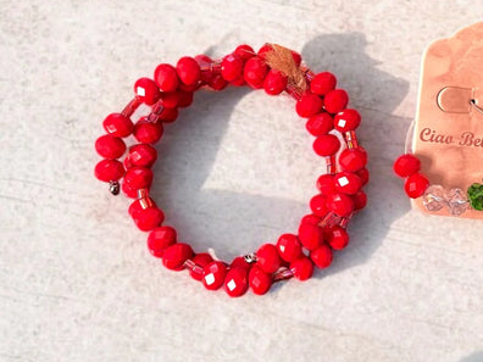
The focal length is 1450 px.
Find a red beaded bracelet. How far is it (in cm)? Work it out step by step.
Position in the image: (318, 124)
Edge pixels: (106, 120), (365, 202)
Apparent size = √((365 − 106)² + (202 − 120)²) = 272 px
Actual size ≈ 7.6 cm
Depth = focal length × actual size / apparent size = 1450 × 7.6 / 272 = 40.5 cm
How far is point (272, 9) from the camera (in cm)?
41.5
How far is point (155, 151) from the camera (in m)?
0.411
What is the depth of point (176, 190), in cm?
41.8
